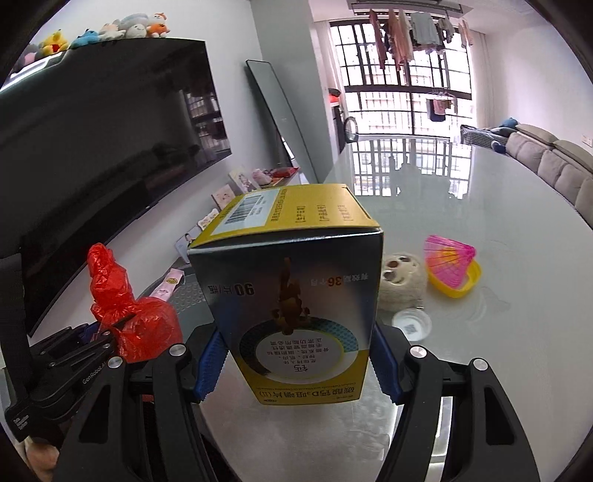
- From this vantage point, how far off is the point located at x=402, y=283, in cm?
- The camera is separated from the point located at x=402, y=283 by 22 centimetres.
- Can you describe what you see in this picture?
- A black gripper with blue pads holds a yellow and dark box upside down in a bright living room with a large television, a sofa and laundry hanging by a window.
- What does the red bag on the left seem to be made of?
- It seems to be made of thin plastic.
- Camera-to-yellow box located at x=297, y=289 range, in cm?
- The yellow box located at x=297, y=289 has a depth from the camera of 7 centimetres.
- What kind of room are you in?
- A living room
